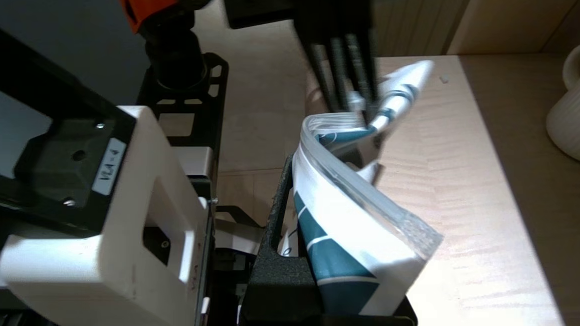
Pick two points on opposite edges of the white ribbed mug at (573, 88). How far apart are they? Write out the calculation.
True size: about 12.1 cm
Endpoints: (573, 49), (573, 157)
Size in pixels = 157 - 49 = 108 px
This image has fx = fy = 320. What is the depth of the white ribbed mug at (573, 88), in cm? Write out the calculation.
Depth = focal length * true size / size in pixels = 320 * 12.1 / 108 = 35.9 cm
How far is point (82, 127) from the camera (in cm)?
21.6
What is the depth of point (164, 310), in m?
0.293
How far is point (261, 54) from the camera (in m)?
1.639
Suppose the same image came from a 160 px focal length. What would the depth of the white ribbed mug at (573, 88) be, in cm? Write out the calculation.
Depth = focal length * true size / size in pixels = 160 * 12.1 / 108 = 17.9 cm
